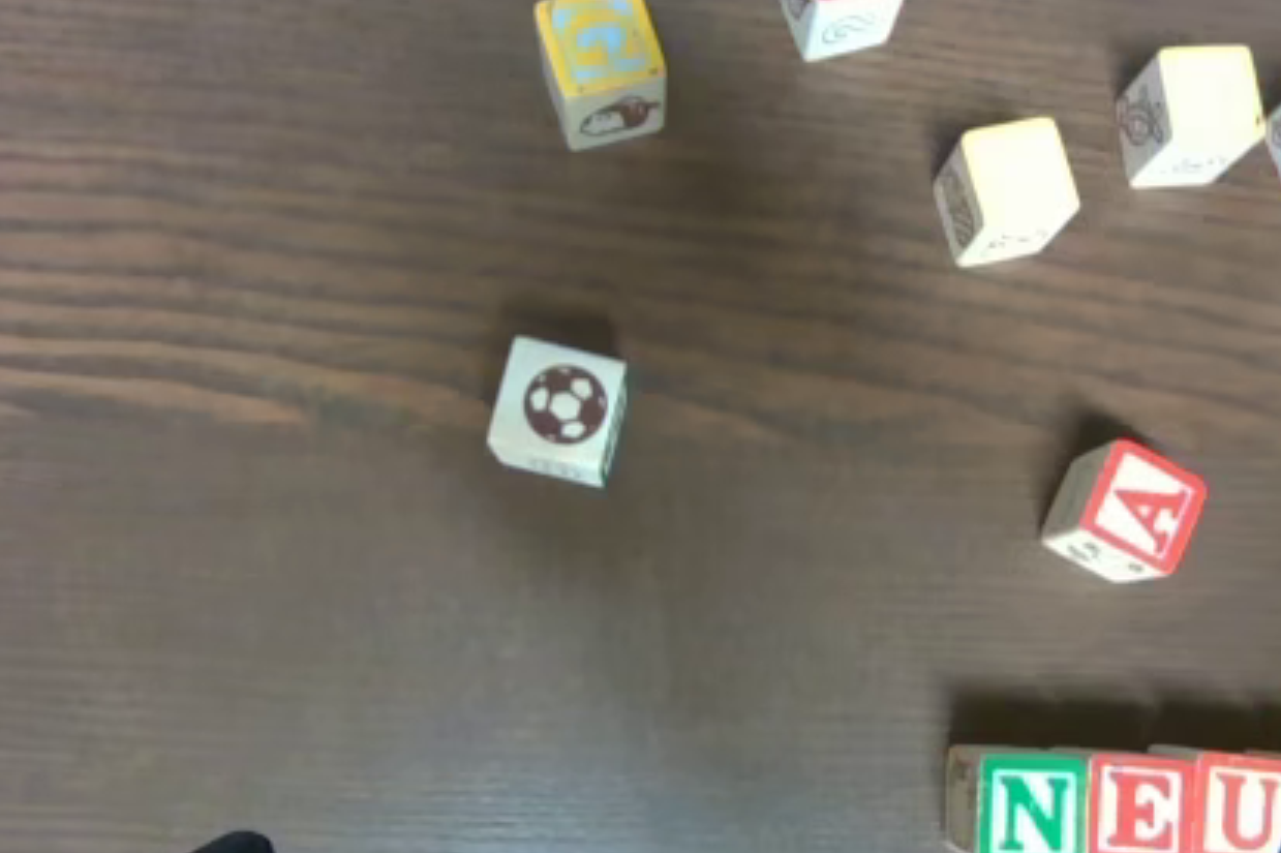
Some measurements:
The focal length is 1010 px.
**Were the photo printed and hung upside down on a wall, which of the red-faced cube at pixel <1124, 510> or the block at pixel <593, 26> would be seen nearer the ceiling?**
The red-faced cube

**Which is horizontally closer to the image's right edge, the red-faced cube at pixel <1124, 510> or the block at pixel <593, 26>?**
The red-faced cube

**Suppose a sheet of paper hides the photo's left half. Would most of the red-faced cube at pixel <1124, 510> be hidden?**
No

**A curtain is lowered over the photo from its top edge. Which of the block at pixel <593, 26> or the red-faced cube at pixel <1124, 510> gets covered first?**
The block

